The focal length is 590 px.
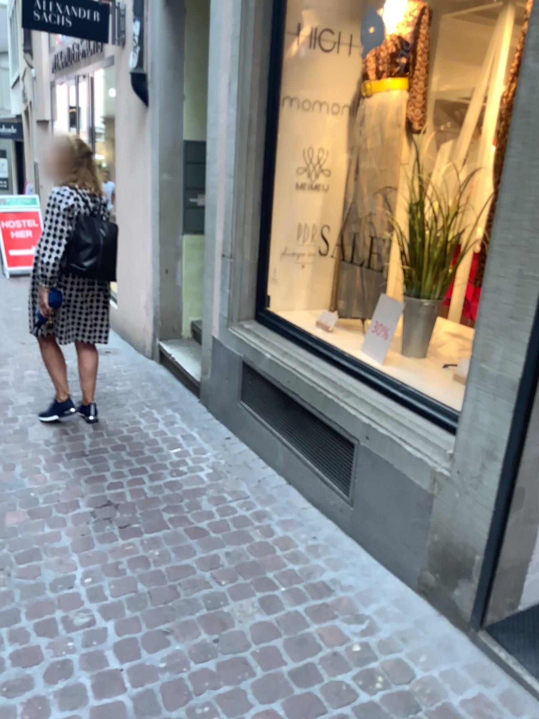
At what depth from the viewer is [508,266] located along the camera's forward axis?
1604mm

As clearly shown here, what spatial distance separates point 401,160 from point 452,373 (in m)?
1.01

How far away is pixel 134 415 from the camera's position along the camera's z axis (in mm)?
3678

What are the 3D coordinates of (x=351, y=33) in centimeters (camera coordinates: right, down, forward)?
(44, -170, 316)

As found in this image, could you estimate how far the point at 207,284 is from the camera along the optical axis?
3664 mm

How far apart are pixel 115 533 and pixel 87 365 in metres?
1.33

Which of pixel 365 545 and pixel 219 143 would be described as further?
pixel 219 143

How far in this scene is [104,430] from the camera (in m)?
3.45

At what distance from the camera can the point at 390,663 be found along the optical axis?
1.78m

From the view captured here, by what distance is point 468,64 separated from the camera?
388 centimetres

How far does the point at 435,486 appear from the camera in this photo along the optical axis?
1.97 meters

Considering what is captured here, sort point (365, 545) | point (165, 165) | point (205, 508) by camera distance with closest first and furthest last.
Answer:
1. point (365, 545)
2. point (205, 508)
3. point (165, 165)

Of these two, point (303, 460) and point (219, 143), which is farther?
point (219, 143)

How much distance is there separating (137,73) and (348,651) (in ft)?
13.6

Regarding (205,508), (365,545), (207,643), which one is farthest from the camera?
(205,508)

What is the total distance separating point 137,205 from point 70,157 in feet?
5.42

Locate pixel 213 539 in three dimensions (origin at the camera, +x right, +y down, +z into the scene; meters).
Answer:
(-0.23, 0.77, 2.41)

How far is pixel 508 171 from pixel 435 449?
3.02 ft

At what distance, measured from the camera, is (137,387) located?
4168 mm

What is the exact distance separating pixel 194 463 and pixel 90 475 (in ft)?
1.72

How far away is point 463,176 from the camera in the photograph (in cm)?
354

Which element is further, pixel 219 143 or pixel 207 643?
pixel 219 143

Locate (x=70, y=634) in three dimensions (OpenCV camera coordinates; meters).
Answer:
(-0.63, 0.90, 1.87)
